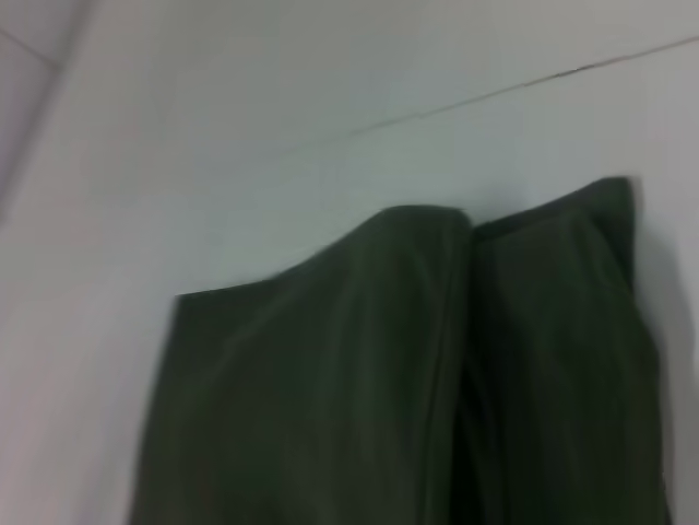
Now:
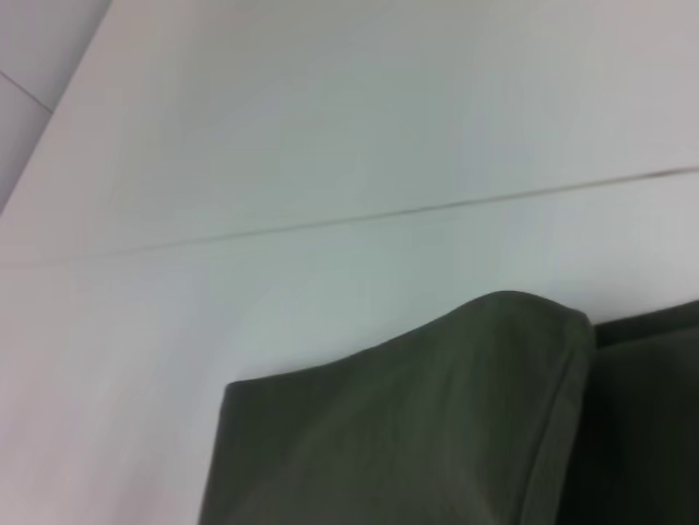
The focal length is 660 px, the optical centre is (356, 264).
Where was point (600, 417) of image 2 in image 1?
[501, 296]
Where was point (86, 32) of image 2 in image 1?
out of view
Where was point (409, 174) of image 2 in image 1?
[356, 94]
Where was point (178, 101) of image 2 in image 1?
[160, 45]
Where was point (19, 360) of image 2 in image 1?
[34, 298]
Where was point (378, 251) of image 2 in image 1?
[329, 169]
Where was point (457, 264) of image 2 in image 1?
[394, 174]
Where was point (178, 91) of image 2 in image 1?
[160, 36]
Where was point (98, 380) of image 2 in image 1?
[99, 308]
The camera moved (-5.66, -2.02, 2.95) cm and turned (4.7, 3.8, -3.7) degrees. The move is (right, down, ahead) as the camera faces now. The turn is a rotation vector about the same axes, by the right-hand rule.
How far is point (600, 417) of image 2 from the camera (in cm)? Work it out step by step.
Same point in image 1: (501, 296)
Lens distortion: small
Corrected for the turn = (501, 296) rotated by (-4.7, -3.8, 3.7) degrees = (453, 358)
Shift in x = 453 - 600 = -147 px
Pixels from centre = 453 - 356 = 97 px
Depth = (focal length * move right - pixels from centre * move ahead) / shift = (660 * (-5.66) - 97 * 2.95) / (-147) = (-3735.6 - 286.15) / (-147) = -4021.75 / (-147) = 27.4 cm
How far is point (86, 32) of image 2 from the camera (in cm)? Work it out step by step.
Same point in image 1: out of view, so can't triangulate
Estimated depth: about 86.0 cm
